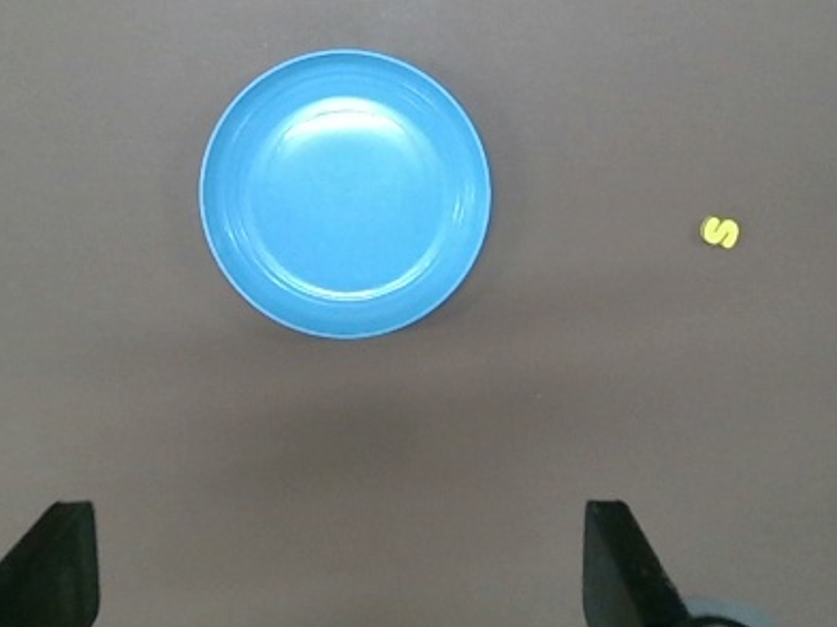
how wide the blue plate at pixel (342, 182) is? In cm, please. Something like 19.9 cm.
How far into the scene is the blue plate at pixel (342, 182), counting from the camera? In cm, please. Close to 58.3 cm.
